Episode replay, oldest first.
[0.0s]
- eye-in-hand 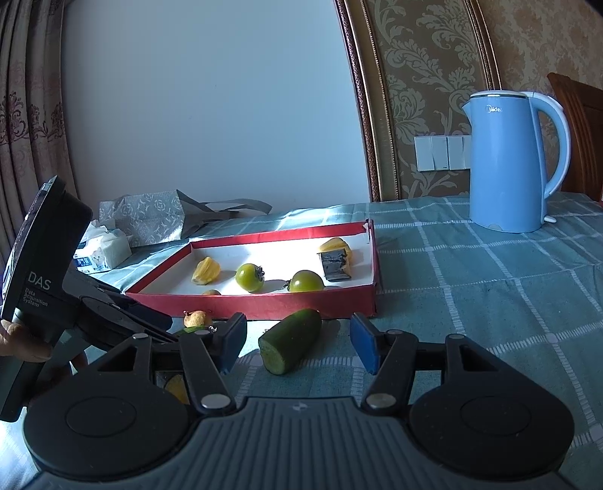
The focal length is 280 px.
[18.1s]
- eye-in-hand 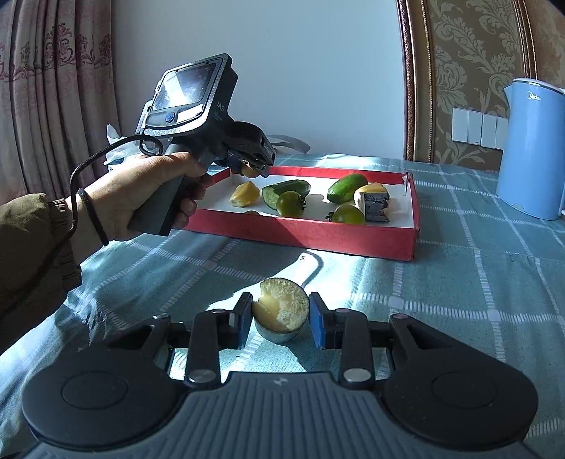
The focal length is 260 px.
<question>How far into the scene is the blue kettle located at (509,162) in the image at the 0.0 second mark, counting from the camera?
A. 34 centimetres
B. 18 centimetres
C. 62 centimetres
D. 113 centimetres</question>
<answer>A</answer>
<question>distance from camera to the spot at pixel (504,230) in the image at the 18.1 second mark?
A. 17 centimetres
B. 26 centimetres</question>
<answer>B</answer>
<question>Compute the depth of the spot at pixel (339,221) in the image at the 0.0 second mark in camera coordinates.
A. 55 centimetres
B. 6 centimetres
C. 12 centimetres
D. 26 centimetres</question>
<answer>A</answer>
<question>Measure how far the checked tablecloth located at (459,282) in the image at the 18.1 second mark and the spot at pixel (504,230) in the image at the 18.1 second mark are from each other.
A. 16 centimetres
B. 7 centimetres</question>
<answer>A</answer>
